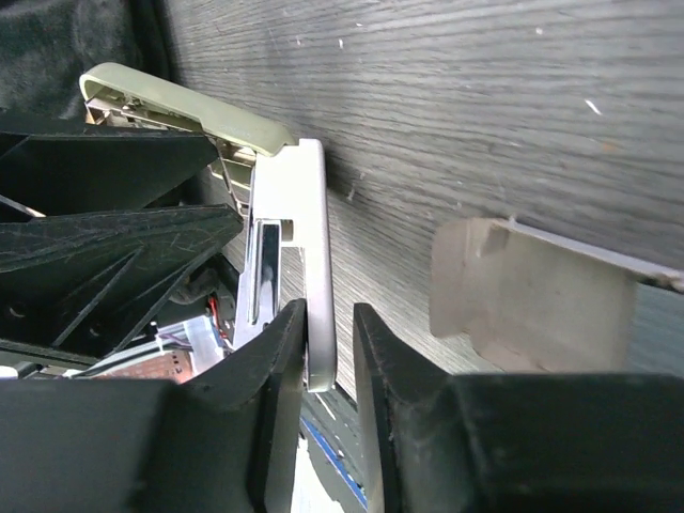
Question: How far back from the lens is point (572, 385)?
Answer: 34 millimeters from the camera.

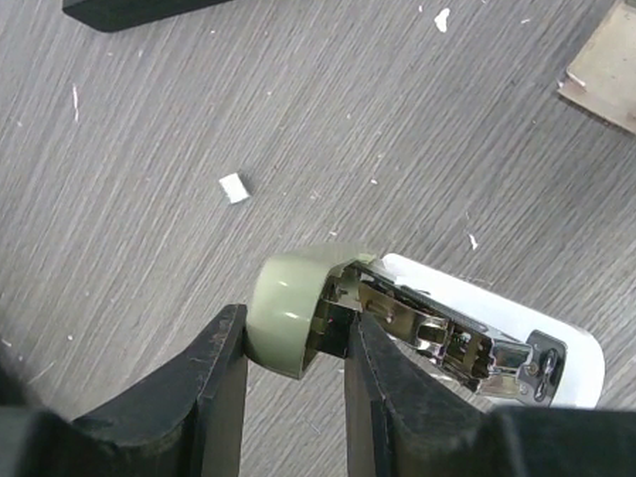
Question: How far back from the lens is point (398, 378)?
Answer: 95 millimeters from the camera.

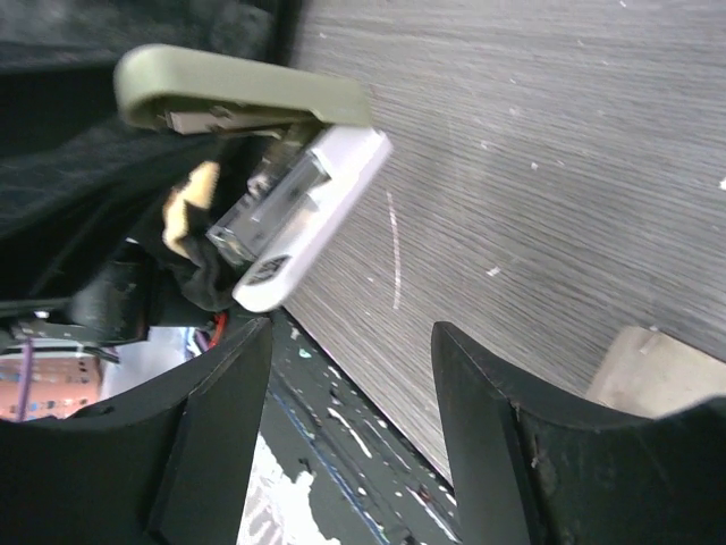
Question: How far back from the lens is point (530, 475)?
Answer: 68 millimeters from the camera.

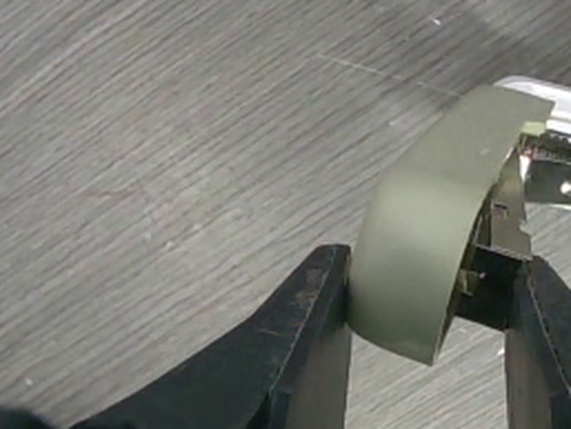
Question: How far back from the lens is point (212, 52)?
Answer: 252 millimeters from the camera.

